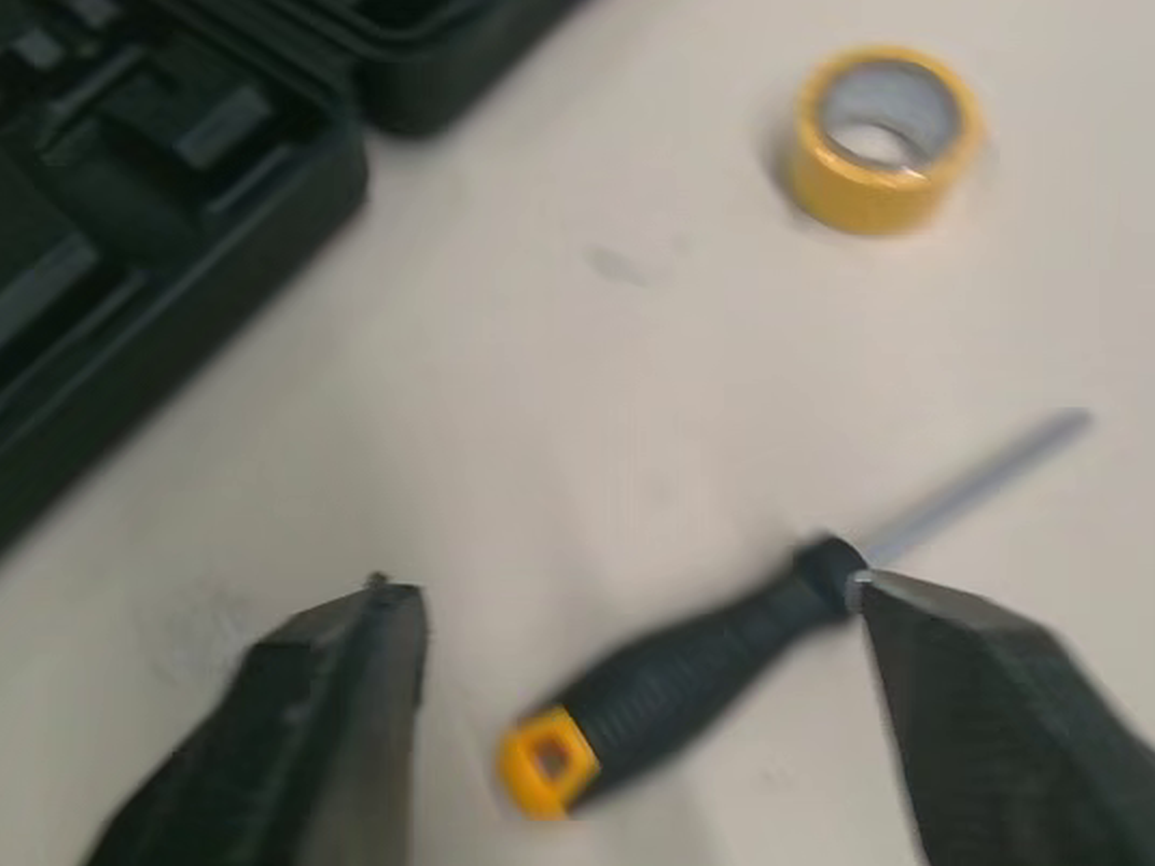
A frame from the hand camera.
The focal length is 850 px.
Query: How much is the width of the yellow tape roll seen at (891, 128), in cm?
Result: 4.5 cm.
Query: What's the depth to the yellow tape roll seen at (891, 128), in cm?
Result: 22.7 cm.
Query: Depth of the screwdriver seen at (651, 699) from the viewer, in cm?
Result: 15.8 cm.
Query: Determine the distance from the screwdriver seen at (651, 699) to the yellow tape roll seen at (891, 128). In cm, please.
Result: 17.1 cm.
